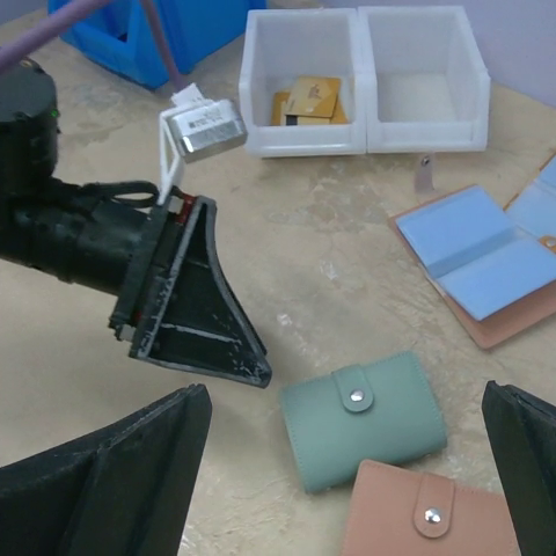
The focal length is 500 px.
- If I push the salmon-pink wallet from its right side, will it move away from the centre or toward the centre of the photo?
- Toward the centre
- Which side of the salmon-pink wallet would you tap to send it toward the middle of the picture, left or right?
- Right
